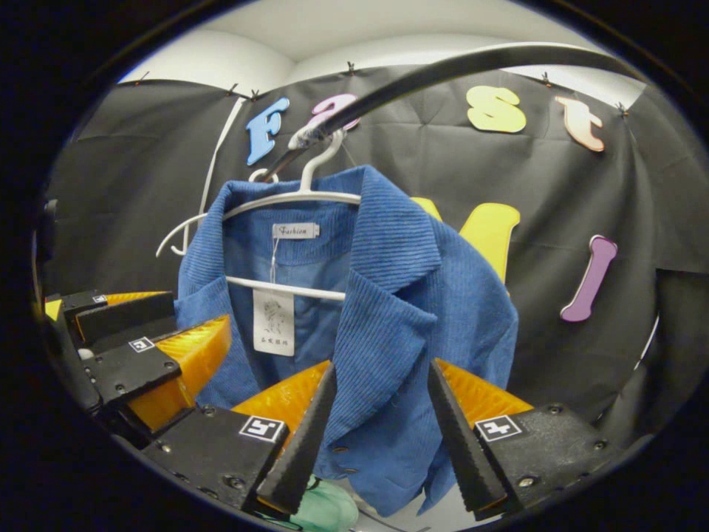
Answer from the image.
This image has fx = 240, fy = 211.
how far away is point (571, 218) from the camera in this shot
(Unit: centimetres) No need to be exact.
43
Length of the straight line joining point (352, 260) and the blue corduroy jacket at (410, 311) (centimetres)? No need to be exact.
6
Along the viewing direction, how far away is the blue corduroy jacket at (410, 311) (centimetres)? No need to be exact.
17
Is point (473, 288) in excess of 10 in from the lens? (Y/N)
N
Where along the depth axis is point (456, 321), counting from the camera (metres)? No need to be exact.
0.16
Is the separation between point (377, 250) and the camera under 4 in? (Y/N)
N
